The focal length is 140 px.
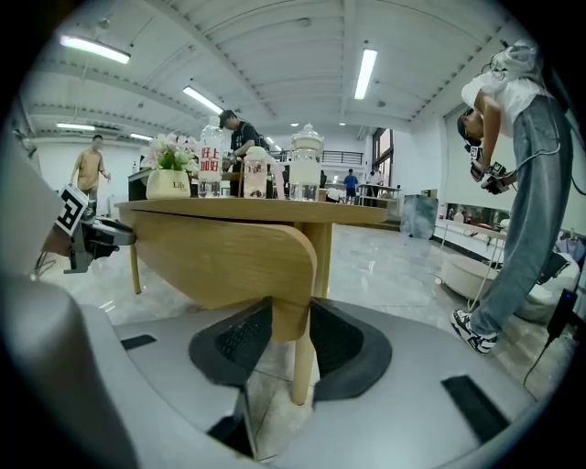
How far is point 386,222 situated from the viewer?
287.3 centimetres

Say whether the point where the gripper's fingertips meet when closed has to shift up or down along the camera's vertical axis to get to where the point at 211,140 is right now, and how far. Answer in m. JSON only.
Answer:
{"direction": "up", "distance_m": 0.284}

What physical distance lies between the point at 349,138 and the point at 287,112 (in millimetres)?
3244

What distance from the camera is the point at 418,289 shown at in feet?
2.141

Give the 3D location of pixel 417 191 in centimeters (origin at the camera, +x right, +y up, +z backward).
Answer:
(288.1, 93.1, -252.7)

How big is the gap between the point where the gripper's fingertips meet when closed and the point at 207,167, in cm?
35.6

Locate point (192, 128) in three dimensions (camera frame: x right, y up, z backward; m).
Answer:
(-3.397, 3.464, -3.385)

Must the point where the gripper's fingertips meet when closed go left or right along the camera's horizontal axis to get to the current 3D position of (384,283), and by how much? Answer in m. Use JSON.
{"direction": "right", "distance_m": 0.572}

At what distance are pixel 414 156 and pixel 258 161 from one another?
412.5 cm

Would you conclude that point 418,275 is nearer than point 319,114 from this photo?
Yes

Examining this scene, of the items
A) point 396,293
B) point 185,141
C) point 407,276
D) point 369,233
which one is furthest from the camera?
point 369,233

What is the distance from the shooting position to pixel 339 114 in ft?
9.348

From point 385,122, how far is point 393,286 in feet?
13.303

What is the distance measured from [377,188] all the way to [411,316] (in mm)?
3682

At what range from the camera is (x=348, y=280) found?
2.619 ft

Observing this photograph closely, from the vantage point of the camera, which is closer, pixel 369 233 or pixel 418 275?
pixel 418 275

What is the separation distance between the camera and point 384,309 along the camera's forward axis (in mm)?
540

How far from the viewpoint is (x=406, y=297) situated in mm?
605

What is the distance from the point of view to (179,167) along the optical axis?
0.953ft

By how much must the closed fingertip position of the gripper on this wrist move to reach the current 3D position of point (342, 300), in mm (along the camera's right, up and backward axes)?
(244, -283, -507)

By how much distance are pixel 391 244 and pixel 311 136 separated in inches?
74.16

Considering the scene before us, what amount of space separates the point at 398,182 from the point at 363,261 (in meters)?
3.783

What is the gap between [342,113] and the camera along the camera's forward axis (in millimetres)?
2678

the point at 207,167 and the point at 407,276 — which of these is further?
the point at 407,276

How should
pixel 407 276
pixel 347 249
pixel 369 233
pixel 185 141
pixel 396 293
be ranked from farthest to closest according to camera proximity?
pixel 369 233 → pixel 347 249 → pixel 407 276 → pixel 396 293 → pixel 185 141

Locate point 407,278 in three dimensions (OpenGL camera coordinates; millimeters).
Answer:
(804, -333, -792)

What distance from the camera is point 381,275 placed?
857 millimetres
